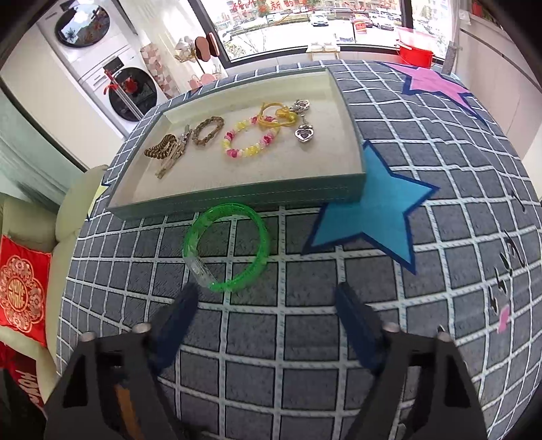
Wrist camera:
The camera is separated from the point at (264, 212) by 179mm.
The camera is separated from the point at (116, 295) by 189mm.
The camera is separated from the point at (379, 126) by 188mm.
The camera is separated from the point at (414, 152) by 161mm.
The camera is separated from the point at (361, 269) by 136mm.
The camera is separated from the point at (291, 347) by 126mm.
